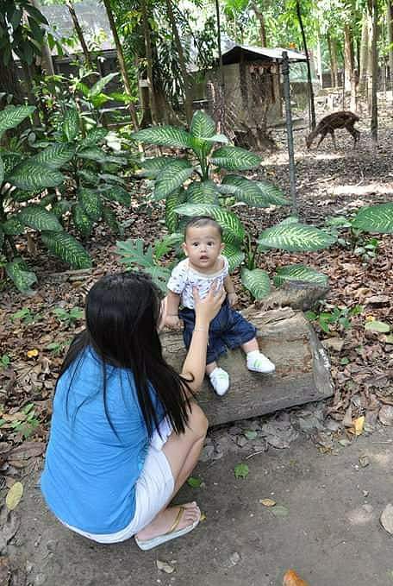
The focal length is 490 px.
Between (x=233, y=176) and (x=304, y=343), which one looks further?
(x=233, y=176)

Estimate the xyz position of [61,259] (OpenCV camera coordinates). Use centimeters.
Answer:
(-110, -27, 404)

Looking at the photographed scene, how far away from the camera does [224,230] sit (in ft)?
9.01

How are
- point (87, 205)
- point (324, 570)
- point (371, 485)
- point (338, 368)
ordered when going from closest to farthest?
point (324, 570) → point (371, 485) → point (338, 368) → point (87, 205)

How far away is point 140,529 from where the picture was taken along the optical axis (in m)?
1.76

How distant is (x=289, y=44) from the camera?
24.5 m

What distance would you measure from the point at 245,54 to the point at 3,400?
13.0 metres

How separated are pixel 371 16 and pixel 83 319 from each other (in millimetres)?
7016

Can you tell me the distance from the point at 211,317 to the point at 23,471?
1.16 metres

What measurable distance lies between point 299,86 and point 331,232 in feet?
52.4

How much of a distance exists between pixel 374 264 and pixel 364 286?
40cm

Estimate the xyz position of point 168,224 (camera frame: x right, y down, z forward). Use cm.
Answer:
(-18, -45, 325)

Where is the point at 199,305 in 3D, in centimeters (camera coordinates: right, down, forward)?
(1, 5, 205)

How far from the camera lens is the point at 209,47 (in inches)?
392

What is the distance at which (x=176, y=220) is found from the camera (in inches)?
129

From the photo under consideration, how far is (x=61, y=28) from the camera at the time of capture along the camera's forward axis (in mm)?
15312

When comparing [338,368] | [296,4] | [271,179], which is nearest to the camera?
[338,368]

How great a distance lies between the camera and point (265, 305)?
9.65ft

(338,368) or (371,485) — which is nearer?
(371,485)

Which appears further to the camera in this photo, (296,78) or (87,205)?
(296,78)

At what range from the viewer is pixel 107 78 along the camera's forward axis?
4934 millimetres

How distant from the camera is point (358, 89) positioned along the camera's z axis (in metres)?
15.3

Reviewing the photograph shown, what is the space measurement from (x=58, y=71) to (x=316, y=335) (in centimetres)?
1293
